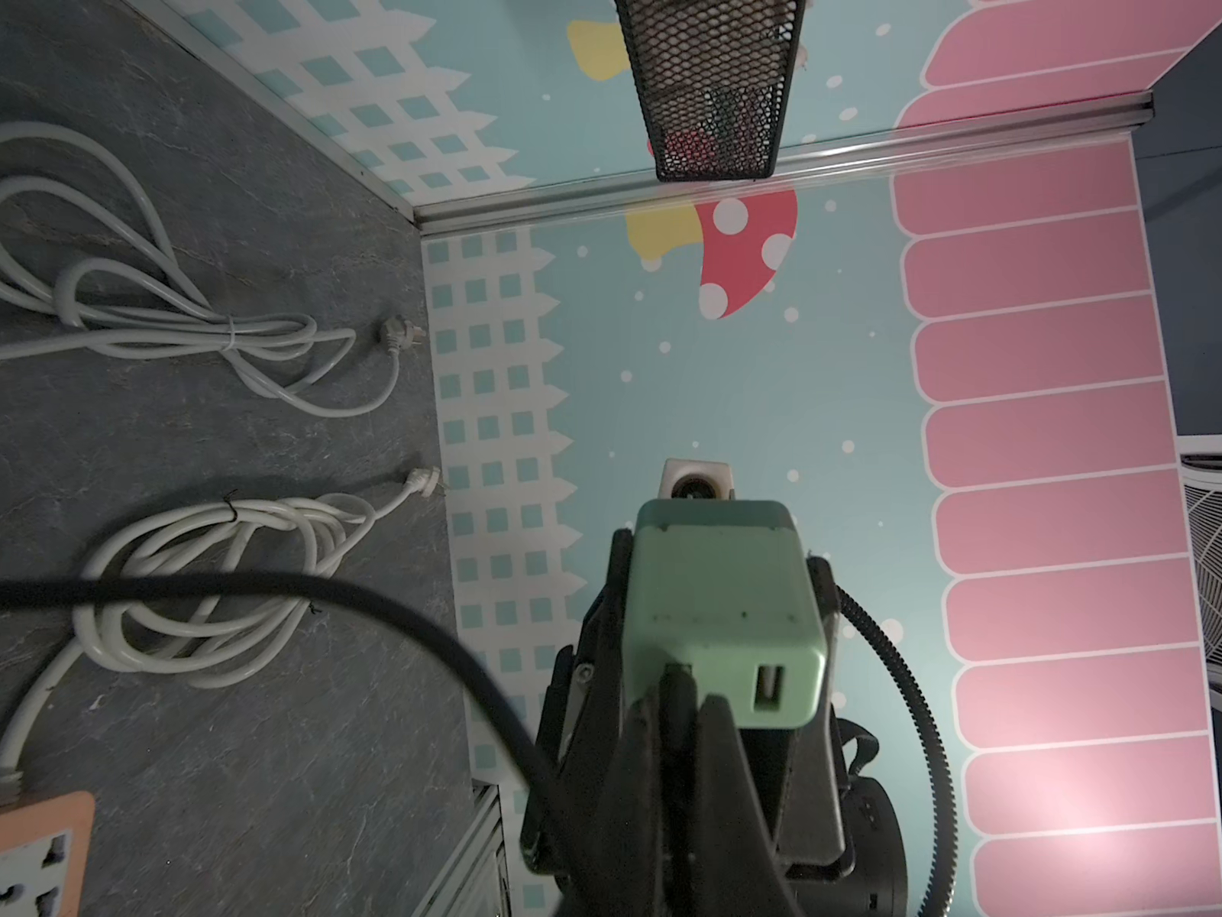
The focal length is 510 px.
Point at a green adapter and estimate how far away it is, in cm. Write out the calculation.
Pixel: (718, 606)
Opposite edges: (625, 610), (819, 616)
Size in pixels = √((819 − 625)² + (616 − 610)²) = 194 px
Physical size ≈ 3.9 cm
Distance from the camera = focal length × physical size ÷ size in pixels = 510 × 3.9 ÷ 194 = 10.3 cm
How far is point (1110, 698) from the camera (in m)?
0.637
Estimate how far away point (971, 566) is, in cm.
65.3
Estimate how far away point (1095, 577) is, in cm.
63.9
